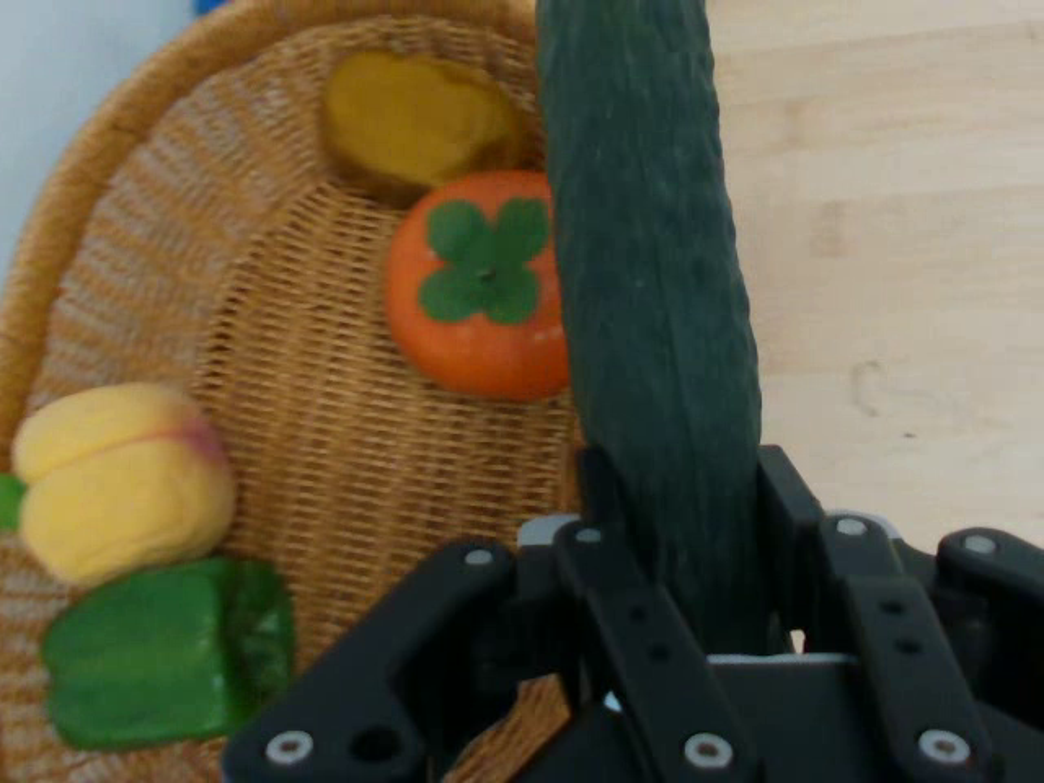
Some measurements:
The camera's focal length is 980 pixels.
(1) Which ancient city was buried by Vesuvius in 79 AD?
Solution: Pompeii
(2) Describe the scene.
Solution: A black gripper holds a long dark green vegetable over a woven basket on a light wooden surface. In the basket are an orange persimmon, a yellow peach-like fruit, a green pepper and a lumpy brownish-yellow item. A bit of something bright green shows at the left edge.
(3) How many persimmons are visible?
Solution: There is one persimmon.
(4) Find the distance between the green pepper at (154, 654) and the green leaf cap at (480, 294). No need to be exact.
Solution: Approximately 166 mm
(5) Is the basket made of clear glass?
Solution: No, it's woven and tan.
